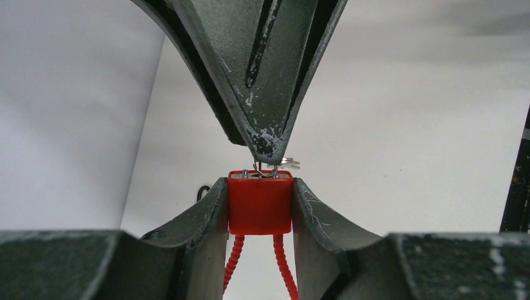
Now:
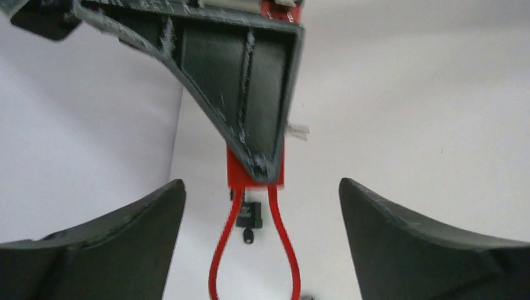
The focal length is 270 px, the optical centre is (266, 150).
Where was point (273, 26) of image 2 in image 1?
moved
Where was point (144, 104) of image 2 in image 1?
[107, 106]
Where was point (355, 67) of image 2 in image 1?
[325, 87]
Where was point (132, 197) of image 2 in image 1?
[85, 206]
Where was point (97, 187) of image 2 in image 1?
[46, 193]
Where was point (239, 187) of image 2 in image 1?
moved
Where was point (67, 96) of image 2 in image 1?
[18, 91]
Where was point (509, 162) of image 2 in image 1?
[455, 181]
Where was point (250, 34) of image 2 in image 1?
moved
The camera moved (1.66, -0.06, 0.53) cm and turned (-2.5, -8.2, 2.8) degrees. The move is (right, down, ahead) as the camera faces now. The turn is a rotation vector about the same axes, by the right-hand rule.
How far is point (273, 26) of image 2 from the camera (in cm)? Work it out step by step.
In image 1: it moved, so can't triangulate
Depth ≈ 12.4 cm
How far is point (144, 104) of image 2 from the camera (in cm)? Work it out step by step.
In image 1: (107, 106)
Lens distortion: small
With the camera's turn undone = (107, 106) rotated by (2.5, 8.2, -2.8) degrees = (152, 104)
Parallax in x = 152 - 144 = 8 px, too small to triangulate
Depth ≈ 63.5 cm
